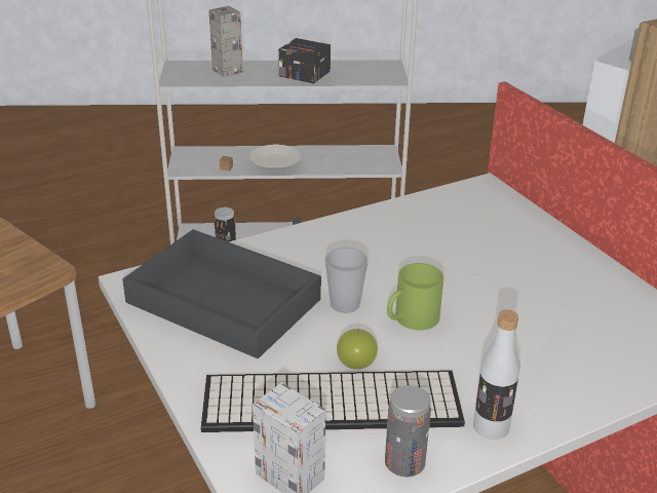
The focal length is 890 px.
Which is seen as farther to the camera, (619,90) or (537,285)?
(619,90)

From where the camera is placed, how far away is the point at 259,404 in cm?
129.8

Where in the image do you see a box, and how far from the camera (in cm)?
(288, 440), 127.4 cm

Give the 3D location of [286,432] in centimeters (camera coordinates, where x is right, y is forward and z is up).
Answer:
(-6.0, 127.0, -26.7)

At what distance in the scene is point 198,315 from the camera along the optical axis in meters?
1.644

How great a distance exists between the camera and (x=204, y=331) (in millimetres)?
1656

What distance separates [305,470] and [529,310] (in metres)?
0.641

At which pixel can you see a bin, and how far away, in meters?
[224,292], 1.776 meters

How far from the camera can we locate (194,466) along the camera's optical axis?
232.2 centimetres

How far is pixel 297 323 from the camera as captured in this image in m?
1.701

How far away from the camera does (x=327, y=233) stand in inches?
77.65

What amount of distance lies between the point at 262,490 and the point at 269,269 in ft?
1.797

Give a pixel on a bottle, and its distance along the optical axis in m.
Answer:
(498, 380), 1.382 m

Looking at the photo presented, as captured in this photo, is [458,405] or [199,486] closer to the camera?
[458,405]

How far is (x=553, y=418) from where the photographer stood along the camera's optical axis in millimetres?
1492

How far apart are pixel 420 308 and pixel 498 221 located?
18.13 inches

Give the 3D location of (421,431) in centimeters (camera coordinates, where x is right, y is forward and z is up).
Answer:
(13.9, 132.6, -27.7)

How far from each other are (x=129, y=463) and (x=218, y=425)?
38.74 inches

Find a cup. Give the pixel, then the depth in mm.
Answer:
[346,281], 1677 mm

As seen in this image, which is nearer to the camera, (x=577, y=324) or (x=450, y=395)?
(x=450, y=395)

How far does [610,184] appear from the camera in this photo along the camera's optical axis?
1.854 m
